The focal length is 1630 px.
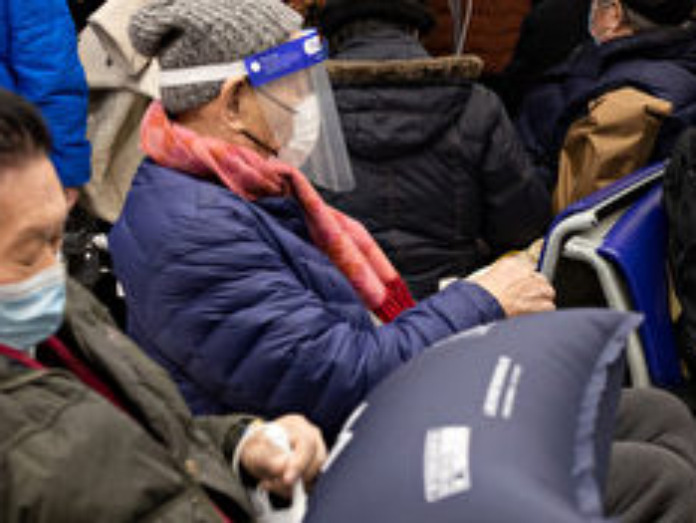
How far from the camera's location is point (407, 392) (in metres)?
1.77

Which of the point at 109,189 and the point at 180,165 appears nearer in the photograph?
the point at 180,165

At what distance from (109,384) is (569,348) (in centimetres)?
52

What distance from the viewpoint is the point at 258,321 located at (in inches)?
89.7

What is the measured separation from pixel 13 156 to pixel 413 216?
1.67 meters

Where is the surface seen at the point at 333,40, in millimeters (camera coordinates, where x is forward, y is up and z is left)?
(3387, 460, 30)

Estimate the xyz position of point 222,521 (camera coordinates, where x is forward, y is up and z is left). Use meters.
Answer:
(1.79, -0.28, 0.13)

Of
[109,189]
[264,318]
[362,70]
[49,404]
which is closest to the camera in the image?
[49,404]

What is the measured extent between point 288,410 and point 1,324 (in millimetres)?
720

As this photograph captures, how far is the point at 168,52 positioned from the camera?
2.39 meters

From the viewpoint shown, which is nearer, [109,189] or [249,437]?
[249,437]

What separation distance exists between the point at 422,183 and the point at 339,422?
3.10 ft

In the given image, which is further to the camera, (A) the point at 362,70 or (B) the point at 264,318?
(A) the point at 362,70

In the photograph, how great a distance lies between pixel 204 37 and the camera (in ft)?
7.75

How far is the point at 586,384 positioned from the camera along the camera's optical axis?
178 centimetres

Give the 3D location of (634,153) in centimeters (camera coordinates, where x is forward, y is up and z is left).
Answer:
(347, 23, -62)

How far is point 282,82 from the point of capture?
2.40 meters

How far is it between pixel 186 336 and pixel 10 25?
119cm

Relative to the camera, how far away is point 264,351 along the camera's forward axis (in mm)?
2272

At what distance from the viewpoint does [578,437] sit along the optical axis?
1.68 metres

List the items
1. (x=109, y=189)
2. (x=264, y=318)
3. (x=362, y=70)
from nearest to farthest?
1. (x=264, y=318)
2. (x=362, y=70)
3. (x=109, y=189)

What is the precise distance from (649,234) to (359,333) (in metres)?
0.86

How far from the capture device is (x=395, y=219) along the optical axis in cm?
325
